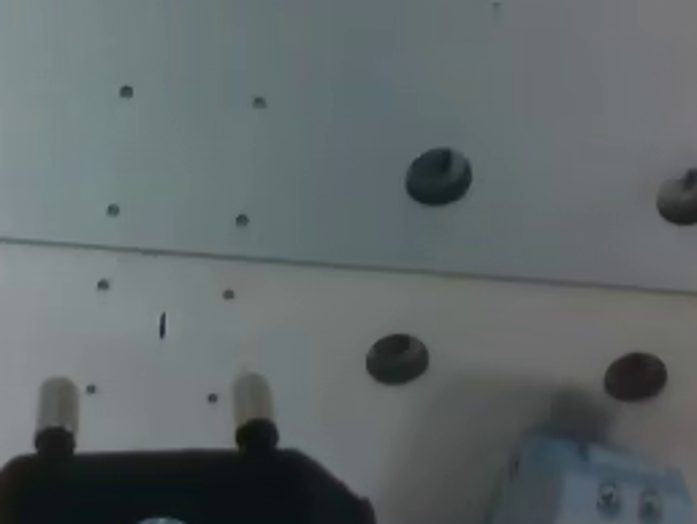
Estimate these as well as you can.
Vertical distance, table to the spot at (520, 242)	0.0 centimeters.
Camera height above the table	39.9 centimeters.
